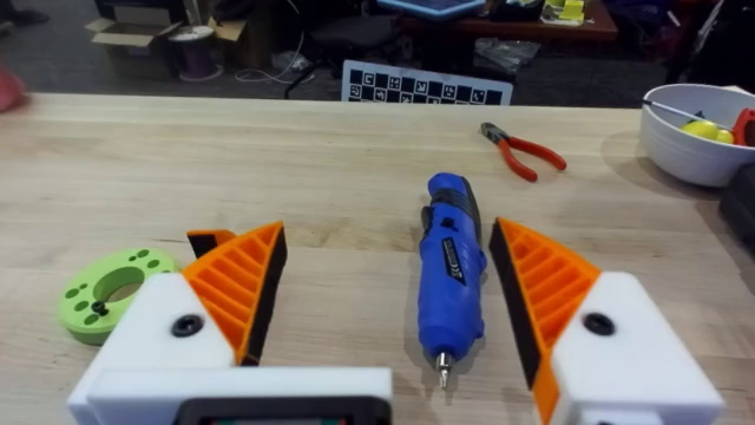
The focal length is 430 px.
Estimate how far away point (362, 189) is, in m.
0.483
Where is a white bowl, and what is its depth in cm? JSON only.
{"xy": [698, 159], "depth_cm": 44.7}
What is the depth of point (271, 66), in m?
3.203
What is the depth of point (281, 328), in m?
0.339
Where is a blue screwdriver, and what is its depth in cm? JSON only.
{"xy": [450, 318], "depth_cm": 29.4}
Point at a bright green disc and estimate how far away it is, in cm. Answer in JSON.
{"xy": [111, 278], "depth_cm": 36.2}
